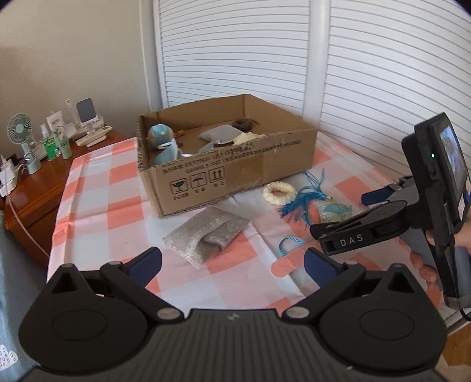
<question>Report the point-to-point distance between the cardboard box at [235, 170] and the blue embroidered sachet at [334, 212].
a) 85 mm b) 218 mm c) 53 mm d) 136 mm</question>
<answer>d</answer>
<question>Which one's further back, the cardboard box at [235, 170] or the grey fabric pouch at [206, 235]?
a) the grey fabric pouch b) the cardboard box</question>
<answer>b</answer>
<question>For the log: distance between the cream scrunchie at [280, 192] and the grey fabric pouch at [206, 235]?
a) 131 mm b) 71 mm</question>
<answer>a</answer>
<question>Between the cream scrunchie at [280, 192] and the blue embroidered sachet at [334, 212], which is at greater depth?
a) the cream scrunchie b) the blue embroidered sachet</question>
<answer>a</answer>
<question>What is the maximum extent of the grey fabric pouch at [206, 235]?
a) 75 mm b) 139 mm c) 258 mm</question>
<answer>a</answer>
